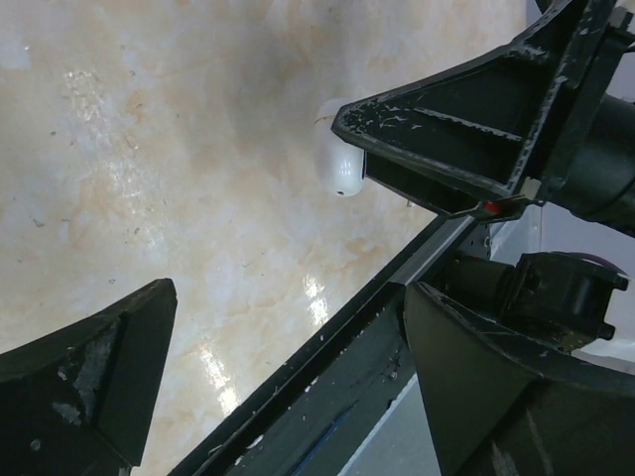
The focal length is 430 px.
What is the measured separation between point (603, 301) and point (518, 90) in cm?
27.5

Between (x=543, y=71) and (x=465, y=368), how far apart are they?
0.146 m

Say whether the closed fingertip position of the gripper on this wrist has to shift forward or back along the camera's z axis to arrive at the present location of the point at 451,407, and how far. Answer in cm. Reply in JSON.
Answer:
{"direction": "back", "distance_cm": 4.0}

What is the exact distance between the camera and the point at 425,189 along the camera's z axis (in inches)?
9.82

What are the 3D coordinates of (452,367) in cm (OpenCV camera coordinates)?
(3.3, 3.2, 10.7)

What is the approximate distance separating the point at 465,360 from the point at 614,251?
716 millimetres

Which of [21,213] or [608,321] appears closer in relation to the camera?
[21,213]

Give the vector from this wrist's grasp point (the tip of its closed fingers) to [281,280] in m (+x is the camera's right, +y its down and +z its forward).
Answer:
(-0.016, 0.011, 0.158)

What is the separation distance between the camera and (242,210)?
268 mm

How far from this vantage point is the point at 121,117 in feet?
0.661

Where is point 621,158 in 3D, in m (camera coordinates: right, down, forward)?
(0.135, -0.036, 0.200)

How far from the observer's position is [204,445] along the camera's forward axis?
0.283 m

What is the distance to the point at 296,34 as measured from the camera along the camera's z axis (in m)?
0.274

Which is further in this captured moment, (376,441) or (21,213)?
(376,441)

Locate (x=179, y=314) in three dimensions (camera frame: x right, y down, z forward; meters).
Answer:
(-0.082, 0.045, 0.248)

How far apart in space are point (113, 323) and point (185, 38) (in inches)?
6.83

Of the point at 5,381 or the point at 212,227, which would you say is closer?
the point at 5,381

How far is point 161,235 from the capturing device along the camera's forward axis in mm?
229

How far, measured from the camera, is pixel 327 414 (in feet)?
1.243

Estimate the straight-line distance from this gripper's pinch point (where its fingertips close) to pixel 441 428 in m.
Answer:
0.063

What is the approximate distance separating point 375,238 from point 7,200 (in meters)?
0.282

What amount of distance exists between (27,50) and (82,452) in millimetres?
165

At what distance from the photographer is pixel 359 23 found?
12.47 inches

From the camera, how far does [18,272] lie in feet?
0.590

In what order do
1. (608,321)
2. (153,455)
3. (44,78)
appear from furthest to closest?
(608,321) → (153,455) → (44,78)

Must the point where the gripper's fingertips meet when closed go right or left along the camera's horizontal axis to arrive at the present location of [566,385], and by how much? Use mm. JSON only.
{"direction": "right", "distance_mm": 48}

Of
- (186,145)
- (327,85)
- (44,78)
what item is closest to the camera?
(44,78)
